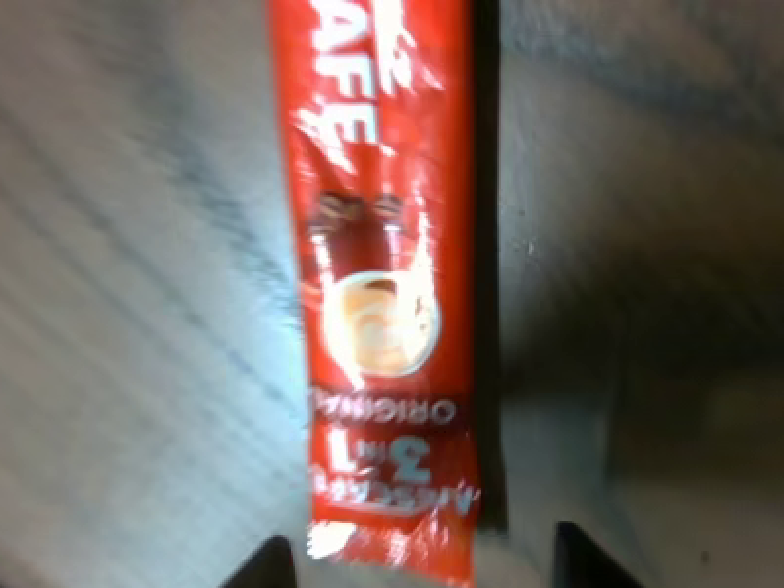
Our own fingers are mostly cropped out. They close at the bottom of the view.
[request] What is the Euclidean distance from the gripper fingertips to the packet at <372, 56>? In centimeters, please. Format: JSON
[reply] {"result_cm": 7.5}
